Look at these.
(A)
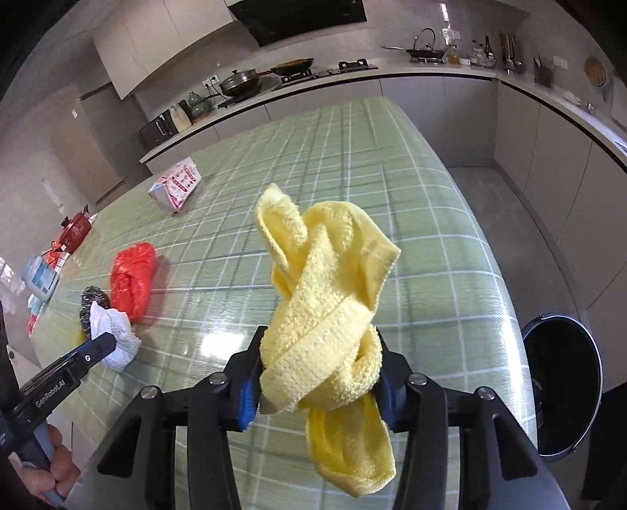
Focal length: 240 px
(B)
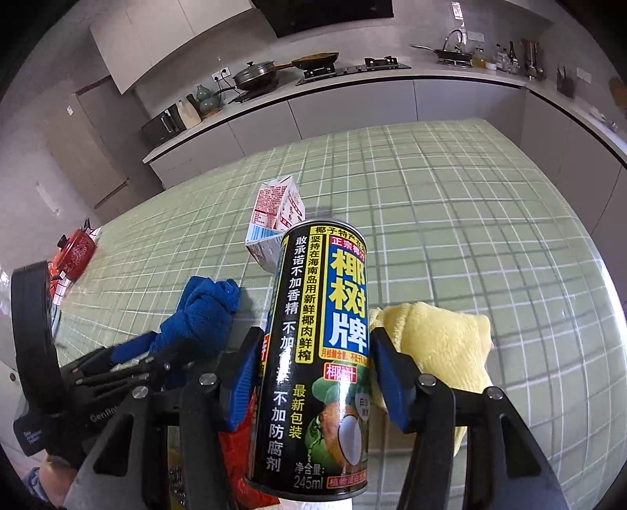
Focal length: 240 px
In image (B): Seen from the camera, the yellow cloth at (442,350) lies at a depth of 10 centimetres.
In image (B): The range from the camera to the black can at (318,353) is 8 centimetres.
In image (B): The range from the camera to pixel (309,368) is 8 centimetres.
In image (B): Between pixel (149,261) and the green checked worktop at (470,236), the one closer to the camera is the green checked worktop at (470,236).
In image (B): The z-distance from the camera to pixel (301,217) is 25 centimetres.
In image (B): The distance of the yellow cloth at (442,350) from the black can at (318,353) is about 6 centimetres.
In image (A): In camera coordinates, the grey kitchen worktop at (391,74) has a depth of 104 centimetres.
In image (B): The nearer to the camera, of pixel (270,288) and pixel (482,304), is pixel (482,304).
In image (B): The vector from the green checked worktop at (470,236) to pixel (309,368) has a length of 20 centimetres.
